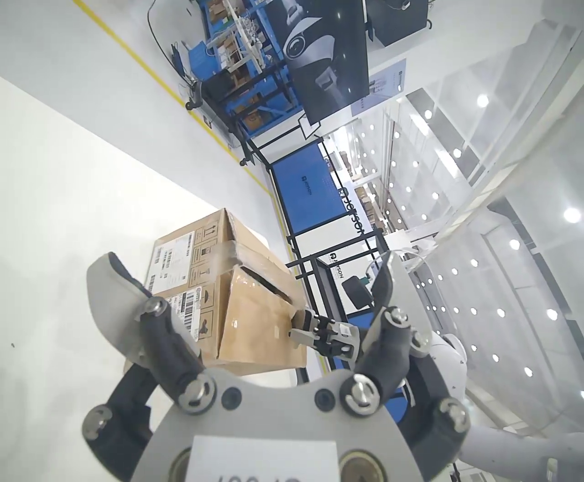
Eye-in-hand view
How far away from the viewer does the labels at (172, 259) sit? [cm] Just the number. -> 36.6
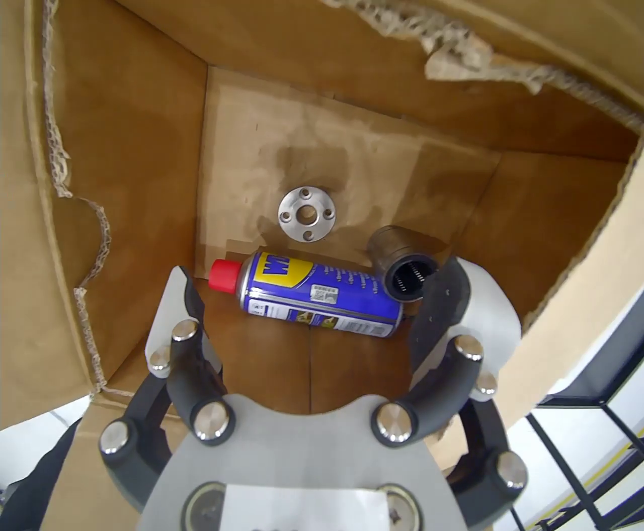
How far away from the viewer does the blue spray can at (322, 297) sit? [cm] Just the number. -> 22.8
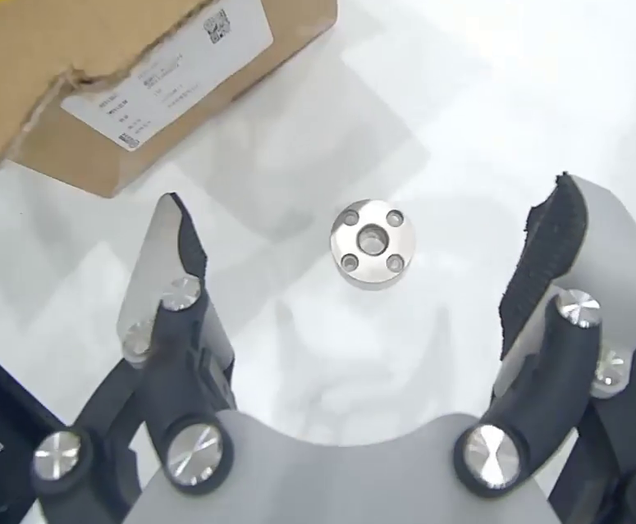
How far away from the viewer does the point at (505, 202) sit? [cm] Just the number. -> 27.2
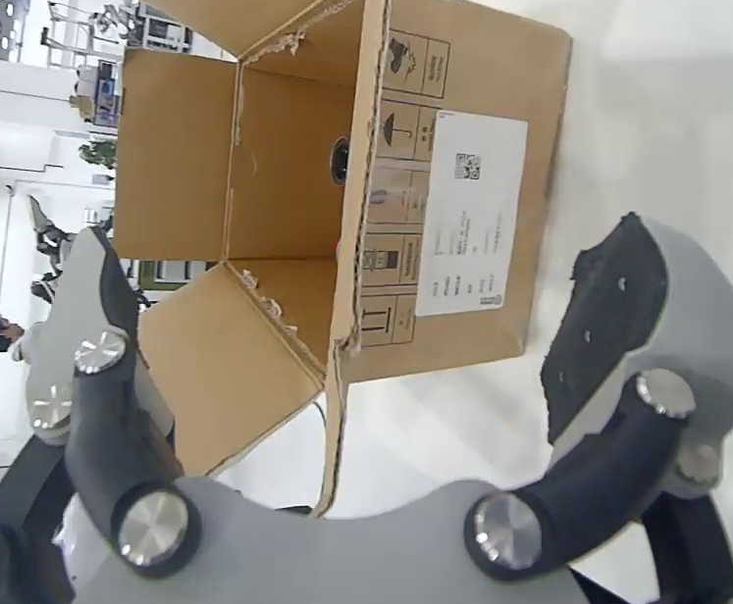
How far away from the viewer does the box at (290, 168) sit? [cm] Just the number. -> 53.3
